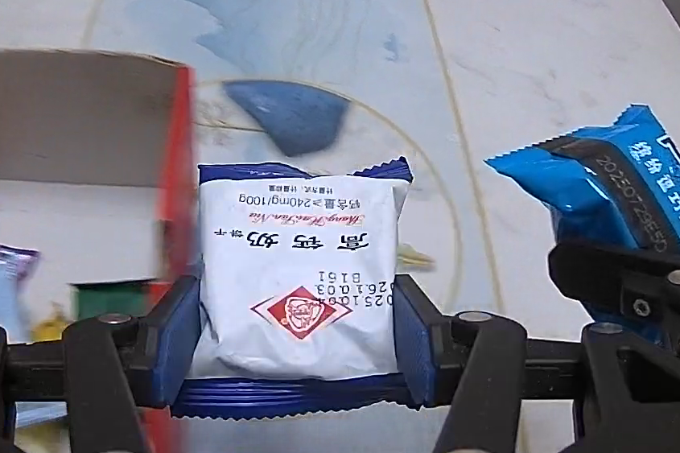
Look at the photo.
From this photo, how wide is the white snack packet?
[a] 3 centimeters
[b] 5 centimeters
[b] 5 centimeters
